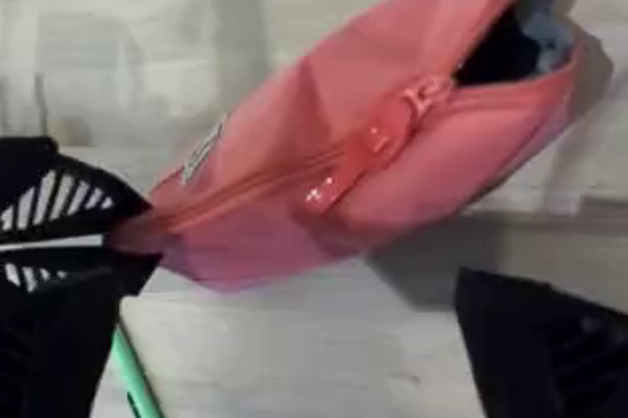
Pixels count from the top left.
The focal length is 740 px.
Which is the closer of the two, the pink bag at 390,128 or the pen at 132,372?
The pink bag.
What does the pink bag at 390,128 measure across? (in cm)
~8.4 cm.
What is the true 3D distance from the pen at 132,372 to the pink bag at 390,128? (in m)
~0.243 m.
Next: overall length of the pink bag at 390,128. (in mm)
~192 mm.
